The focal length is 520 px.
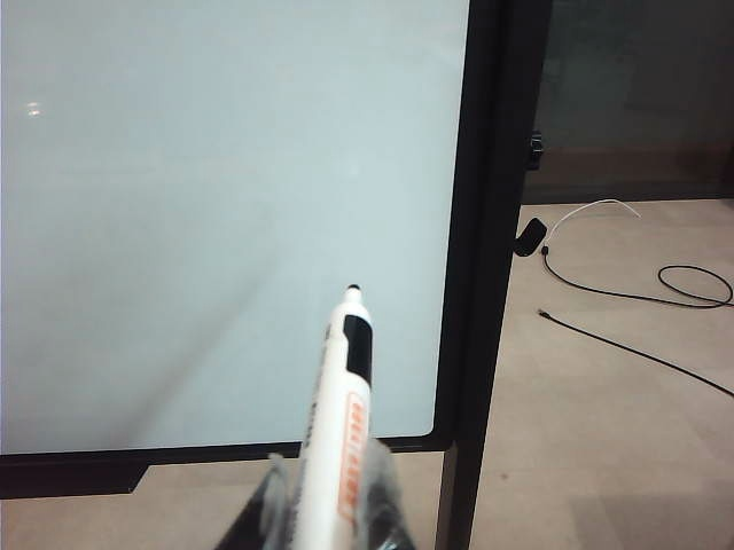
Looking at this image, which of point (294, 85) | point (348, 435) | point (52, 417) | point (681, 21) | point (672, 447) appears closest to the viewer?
point (348, 435)

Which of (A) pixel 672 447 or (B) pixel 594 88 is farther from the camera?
(B) pixel 594 88

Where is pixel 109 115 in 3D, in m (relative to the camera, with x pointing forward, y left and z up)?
(0.269, 0.136, 0.081)

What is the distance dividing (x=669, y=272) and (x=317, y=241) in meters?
1.96

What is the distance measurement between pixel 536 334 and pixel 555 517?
638mm

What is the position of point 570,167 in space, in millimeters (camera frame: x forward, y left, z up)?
(2321, -873, 469)

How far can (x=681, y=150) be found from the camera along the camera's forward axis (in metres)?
2.29

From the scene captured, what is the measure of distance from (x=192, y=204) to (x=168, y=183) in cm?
1.6

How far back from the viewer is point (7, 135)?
273mm

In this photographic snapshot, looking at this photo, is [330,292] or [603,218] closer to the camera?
[330,292]

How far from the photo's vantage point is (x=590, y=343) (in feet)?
5.10

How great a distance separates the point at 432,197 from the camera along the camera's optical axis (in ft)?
0.98

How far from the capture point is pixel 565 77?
212.4cm

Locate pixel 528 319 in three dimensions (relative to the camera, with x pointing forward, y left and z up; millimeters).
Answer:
(1667, -493, -146)

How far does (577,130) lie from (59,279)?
2277 millimetres

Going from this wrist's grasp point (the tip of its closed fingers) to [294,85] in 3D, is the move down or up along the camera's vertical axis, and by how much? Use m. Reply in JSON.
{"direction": "up", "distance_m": 0.133}

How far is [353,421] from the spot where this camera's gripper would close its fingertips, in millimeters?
19

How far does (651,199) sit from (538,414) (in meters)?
1.59

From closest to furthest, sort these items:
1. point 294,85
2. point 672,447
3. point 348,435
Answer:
point 348,435 → point 294,85 → point 672,447

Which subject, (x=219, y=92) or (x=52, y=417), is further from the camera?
(x=52, y=417)

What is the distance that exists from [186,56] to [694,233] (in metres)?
2.40

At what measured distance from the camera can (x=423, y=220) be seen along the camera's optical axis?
305 mm

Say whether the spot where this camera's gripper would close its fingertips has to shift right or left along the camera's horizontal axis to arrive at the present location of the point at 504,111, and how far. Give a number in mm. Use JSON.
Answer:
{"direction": "right", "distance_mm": 75}

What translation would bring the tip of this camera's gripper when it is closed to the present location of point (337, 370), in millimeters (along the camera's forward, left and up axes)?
(32, 0, 13)

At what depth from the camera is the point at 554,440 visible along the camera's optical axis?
1227mm

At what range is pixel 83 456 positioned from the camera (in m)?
0.38

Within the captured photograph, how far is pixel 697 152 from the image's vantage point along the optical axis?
2297 millimetres
